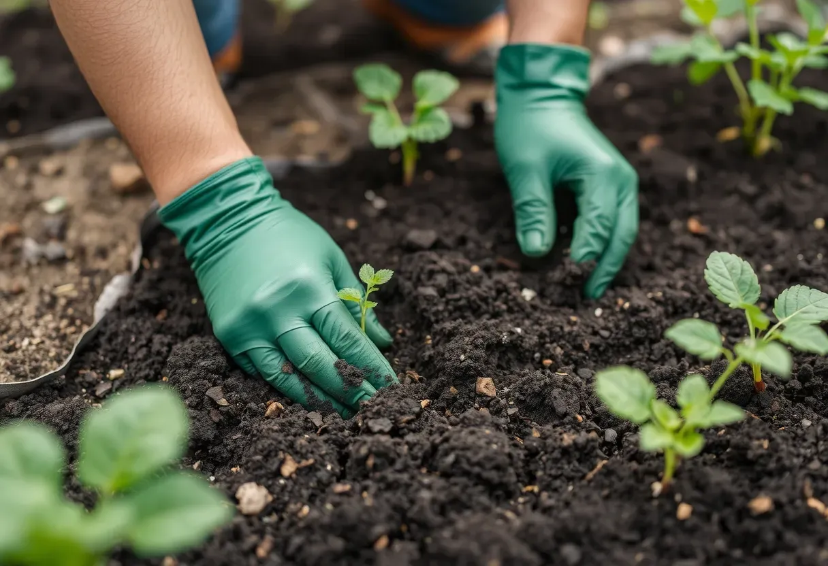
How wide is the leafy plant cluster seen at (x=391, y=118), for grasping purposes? 3.3 inches
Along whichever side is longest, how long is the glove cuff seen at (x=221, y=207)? 3.3 inches
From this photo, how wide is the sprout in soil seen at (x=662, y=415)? 3.3 inches
